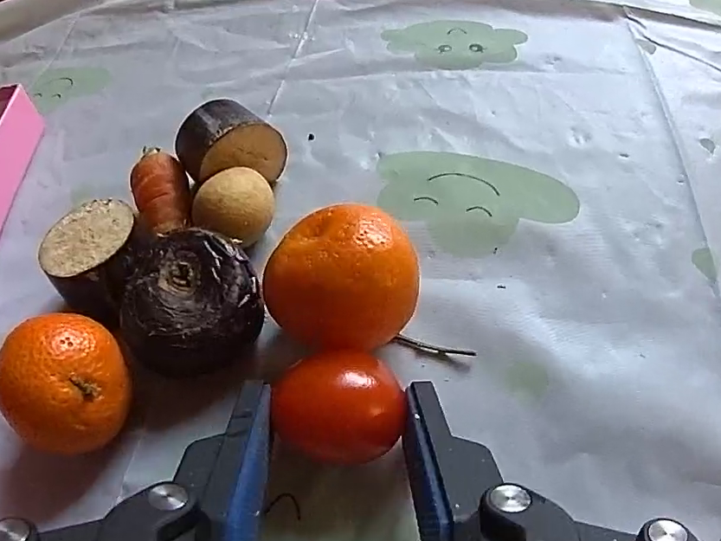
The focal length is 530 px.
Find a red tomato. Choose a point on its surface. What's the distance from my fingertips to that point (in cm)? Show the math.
Where the fingertips would meet: pixel (339, 403), depth ≈ 12.9 cm
Red tomato: pixel (340, 419), depth ≈ 11.2 cm
Ahead = object depth − fingertip depth = 11.2 − 12.9 = -1.7 cm
Right of the fingertips ≈ 0.0 cm
Down from the fingertips ≈ -0.1 cm
Distance = √(ahead² + right² + down²) = √((-1.7)² + 0.0² + (-0.1)²) = 1.7 cm
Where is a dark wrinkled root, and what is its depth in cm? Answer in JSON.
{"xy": [190, 315], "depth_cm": 13.5}
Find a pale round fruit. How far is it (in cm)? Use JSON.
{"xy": [234, 204], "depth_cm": 16.1}
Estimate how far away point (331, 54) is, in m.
0.236
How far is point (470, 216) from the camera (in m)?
0.168
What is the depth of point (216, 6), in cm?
28.5
